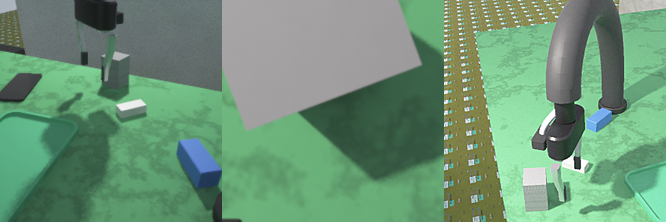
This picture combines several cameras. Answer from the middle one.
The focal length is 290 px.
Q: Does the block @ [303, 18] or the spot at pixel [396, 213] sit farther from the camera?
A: The spot at pixel [396, 213] lies farther out.
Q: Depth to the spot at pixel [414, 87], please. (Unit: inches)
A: Close to 6.5 in.
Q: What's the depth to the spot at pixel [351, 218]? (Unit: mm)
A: Roughly 173 mm from the viewpoint.
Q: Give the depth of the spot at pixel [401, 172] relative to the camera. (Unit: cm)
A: Somewhere near 16.9 cm.
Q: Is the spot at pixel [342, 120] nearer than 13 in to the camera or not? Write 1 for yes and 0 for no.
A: 1
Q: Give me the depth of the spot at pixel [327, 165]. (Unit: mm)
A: 172 mm from the camera.
